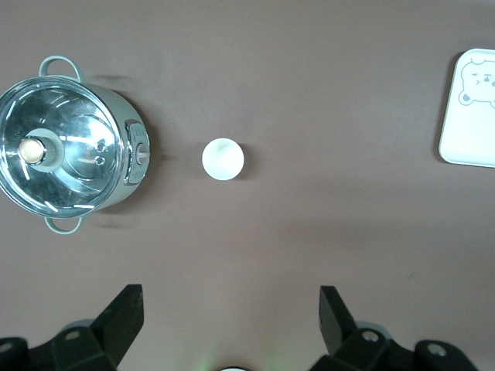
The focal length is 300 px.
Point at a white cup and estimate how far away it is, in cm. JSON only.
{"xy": [222, 154], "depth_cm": 55.5}
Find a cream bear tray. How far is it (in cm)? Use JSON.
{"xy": [468, 133], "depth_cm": 60.0}
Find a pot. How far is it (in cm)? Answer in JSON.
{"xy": [74, 144], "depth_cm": 58.0}
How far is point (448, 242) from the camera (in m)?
0.64
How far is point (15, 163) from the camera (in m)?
0.52
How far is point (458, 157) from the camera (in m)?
0.61
